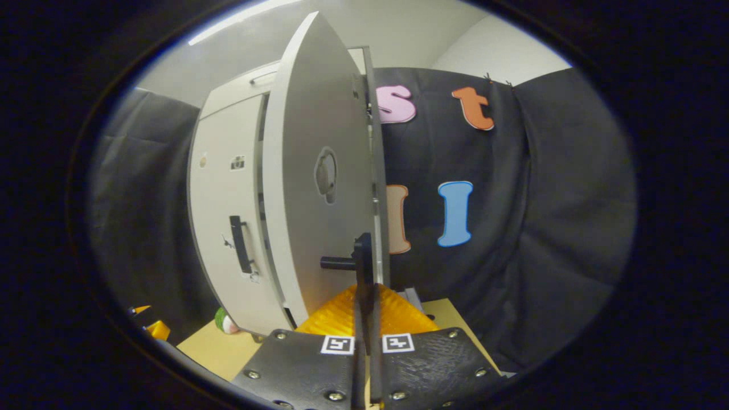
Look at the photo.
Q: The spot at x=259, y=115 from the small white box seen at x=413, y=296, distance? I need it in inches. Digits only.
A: 26.4
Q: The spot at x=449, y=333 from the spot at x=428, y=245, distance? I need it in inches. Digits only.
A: 28.0
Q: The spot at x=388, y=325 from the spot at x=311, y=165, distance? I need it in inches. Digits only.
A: 5.3
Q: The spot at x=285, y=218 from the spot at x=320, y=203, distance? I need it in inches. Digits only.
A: 1.8
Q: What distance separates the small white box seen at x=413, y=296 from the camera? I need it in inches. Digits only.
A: 21.8
